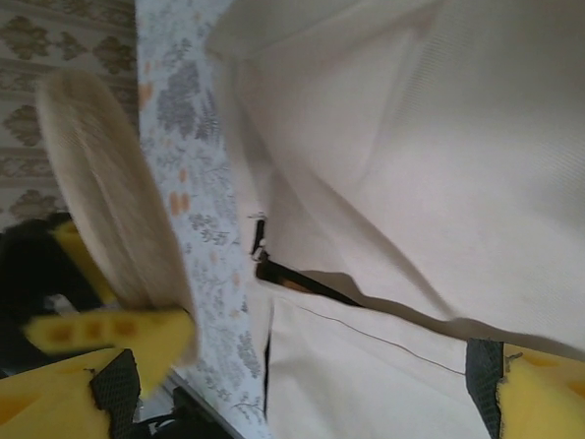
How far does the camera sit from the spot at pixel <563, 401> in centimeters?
6.3 cm
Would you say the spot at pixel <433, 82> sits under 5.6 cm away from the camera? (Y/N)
N
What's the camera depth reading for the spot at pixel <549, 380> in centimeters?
6.9 cm
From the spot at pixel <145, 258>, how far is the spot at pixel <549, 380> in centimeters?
14.1 cm
